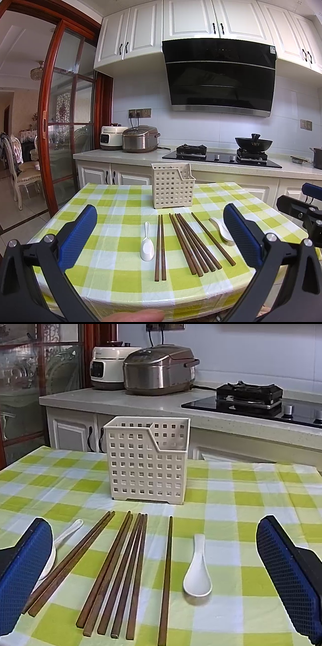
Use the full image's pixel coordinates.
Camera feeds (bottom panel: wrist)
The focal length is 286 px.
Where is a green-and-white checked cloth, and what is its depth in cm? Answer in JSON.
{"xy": [233, 533], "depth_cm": 43.2}
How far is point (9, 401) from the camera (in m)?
1.342
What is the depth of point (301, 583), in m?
0.076
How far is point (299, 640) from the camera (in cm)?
22.6
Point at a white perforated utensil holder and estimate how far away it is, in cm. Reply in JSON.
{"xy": [147, 458], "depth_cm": 50.4}
